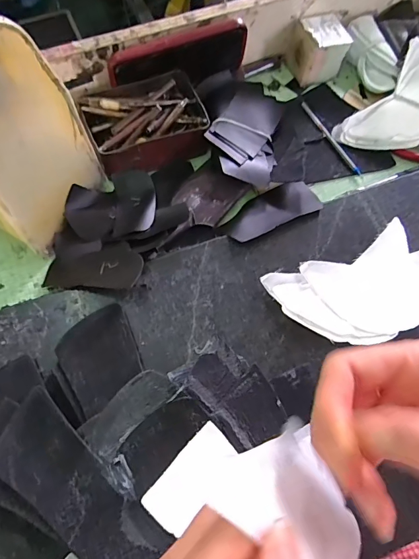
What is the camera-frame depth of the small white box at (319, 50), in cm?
49.4
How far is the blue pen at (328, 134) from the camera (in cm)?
47.6
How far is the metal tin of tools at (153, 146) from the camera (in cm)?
44.1
